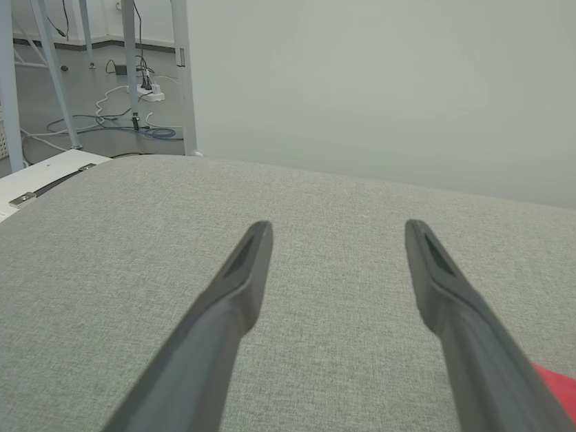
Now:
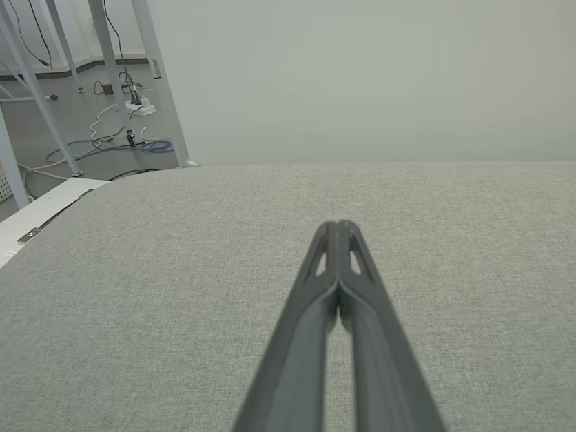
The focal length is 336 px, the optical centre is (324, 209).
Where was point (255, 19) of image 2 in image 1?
[287, 27]
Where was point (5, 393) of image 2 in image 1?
out of view
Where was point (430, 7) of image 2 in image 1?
[455, 44]
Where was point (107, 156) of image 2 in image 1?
[108, 134]
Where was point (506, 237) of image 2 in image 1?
[504, 269]
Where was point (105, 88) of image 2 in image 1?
[117, 68]
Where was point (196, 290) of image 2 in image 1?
[201, 274]
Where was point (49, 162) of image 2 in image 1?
[50, 131]
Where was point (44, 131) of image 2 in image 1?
[49, 100]
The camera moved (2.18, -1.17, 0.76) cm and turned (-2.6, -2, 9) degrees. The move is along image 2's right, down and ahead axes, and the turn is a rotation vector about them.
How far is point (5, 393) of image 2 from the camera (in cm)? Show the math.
Same point in image 1: out of view, so can't triangulate
Depth by eye ≈ 21.4 cm
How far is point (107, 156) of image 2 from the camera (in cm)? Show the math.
Same point in image 1: (108, 134)
Lens distortion: small
Without the rotation = (108, 134) rotated by (2.6, 2, -9) degrees = (112, 153)
Disparity in x = 112 - 107 = 5 px, too small to triangulate
Depth by eye ≈ 140.2 cm
